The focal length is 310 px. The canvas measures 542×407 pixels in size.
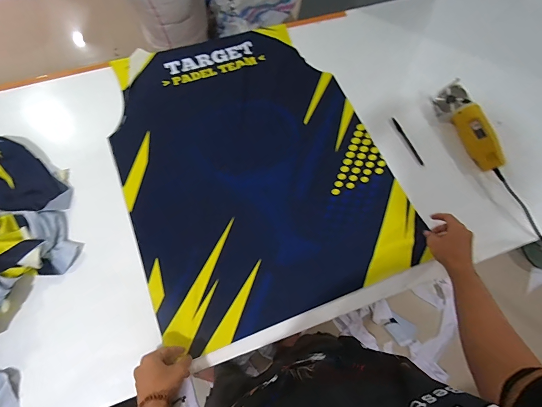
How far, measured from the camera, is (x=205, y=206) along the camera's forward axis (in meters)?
0.681

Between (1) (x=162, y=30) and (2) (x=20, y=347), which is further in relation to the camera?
(1) (x=162, y=30)

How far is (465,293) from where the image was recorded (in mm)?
554

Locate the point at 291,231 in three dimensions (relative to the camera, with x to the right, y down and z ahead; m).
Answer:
(0.042, 0.065, 0.701)

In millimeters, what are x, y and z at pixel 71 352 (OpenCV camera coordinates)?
(-409, 304, 584)

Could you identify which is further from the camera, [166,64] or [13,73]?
[13,73]

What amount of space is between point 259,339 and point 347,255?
264mm

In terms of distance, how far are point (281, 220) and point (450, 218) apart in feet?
1.161

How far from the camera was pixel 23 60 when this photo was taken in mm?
2013

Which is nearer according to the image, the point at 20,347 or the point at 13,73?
the point at 20,347

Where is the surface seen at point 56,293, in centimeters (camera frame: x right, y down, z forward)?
(-44.3, 18.6, 58.5)

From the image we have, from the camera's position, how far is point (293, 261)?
68.2 cm

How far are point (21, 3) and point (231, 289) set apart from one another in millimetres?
2569

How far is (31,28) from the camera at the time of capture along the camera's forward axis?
6.551 ft

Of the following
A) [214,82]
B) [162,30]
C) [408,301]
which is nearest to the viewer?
[214,82]

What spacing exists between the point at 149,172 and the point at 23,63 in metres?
2.208

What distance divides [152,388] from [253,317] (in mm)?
230

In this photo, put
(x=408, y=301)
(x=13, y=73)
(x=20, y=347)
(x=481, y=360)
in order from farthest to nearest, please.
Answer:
(x=13, y=73) → (x=408, y=301) → (x=20, y=347) → (x=481, y=360)

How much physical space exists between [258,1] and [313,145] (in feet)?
4.300

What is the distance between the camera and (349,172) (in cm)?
76.7

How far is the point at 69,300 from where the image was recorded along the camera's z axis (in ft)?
1.968

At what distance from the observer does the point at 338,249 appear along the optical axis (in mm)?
707

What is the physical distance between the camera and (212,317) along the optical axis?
61.6cm
